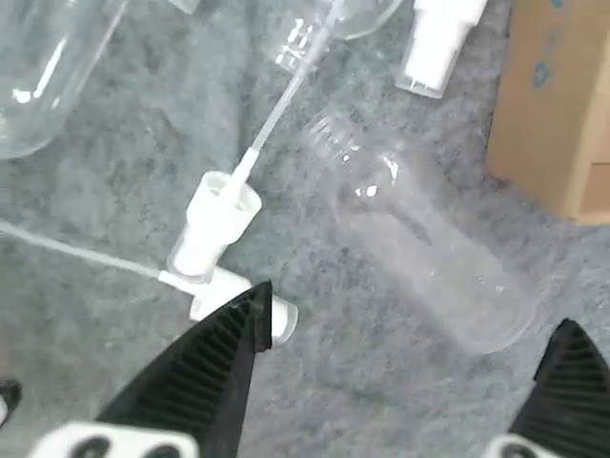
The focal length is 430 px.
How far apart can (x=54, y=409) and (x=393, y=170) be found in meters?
0.185

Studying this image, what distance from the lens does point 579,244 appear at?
0.205 metres

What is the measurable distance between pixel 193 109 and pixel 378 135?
7.2 centimetres

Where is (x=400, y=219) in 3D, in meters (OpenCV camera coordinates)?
(0.038, -0.004, 0.187)

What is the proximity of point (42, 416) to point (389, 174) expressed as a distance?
0.621 feet

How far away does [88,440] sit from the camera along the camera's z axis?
0.237 ft

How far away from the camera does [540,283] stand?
8.23 inches

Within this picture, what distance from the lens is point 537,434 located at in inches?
3.13

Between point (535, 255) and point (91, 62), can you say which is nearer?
point (91, 62)

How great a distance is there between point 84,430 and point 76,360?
0.434 ft

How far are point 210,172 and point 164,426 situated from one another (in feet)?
0.352

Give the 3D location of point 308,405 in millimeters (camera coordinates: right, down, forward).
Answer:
(-3, 87, 213)

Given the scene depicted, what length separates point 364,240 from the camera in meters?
0.188

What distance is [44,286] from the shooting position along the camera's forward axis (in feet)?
0.573

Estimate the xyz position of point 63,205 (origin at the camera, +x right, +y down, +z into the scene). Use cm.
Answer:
(-9.6, -0.9, 16.5)

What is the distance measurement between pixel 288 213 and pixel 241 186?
25 millimetres

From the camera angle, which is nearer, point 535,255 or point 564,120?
point 564,120

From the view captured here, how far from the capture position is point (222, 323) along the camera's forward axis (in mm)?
109

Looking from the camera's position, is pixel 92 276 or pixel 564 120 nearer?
pixel 564 120

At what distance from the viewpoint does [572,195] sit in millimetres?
133

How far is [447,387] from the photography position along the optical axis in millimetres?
222
